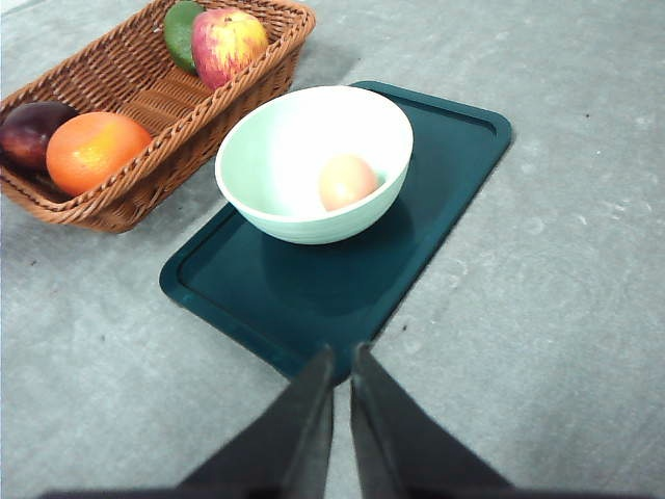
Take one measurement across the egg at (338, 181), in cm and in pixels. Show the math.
Actual size ≈ 4.1 cm
Edge pixels: (319, 191), (369, 166)
Apparent size = √((369 - 319)² + (191 - 166)²) = 56 px
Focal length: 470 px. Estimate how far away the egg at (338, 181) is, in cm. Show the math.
Distance = focal length × actual size / apparent size = 470 × 4.1 / 56 = 34.4 cm
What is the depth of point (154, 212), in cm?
38.9
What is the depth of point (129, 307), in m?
0.334
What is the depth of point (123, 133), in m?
0.352
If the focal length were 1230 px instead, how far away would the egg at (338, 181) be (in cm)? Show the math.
Distance = focal length × actual size / apparent size = 1230 × 4.1 / 56 = 90.1 cm
